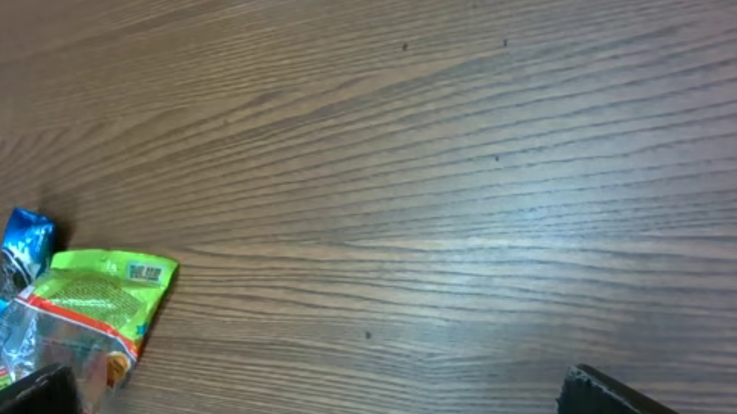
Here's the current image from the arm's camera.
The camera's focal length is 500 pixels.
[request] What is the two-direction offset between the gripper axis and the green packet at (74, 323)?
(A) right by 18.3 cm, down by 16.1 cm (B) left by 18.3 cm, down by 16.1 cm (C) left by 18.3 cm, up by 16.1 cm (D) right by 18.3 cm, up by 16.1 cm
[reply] B
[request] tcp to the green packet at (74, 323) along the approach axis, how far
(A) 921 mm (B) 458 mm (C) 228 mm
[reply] C
